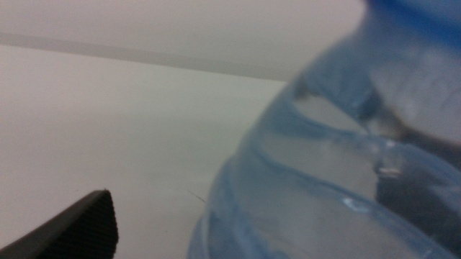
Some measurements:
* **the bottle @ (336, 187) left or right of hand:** right
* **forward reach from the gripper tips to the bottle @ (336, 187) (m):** 0.080
